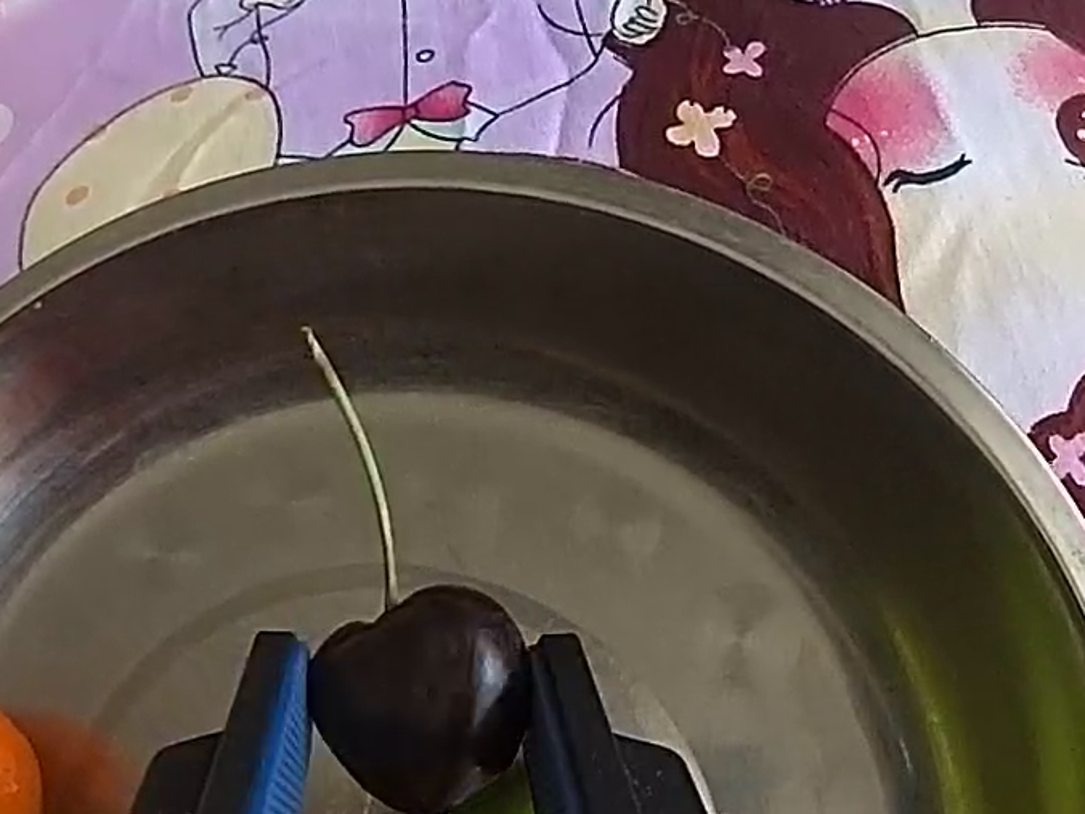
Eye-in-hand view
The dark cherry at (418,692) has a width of 2.7 cm.
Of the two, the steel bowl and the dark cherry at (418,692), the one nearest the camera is the dark cherry.
